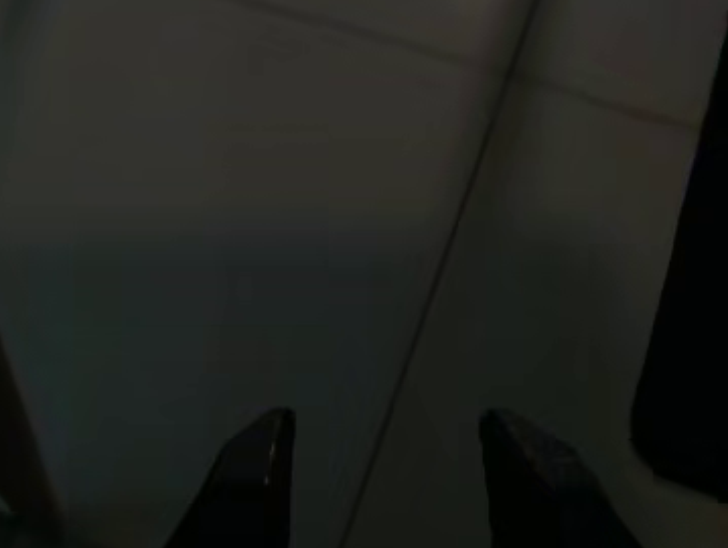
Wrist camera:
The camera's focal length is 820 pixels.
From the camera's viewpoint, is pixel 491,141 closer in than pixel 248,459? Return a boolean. false
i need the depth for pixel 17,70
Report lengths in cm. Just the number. 86.3
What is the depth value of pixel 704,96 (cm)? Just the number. 85.2
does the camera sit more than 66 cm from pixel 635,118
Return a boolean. true
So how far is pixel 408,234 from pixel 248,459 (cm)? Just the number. 71.1
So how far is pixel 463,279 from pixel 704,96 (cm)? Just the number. 32.3
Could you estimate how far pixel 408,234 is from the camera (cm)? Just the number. 79.4
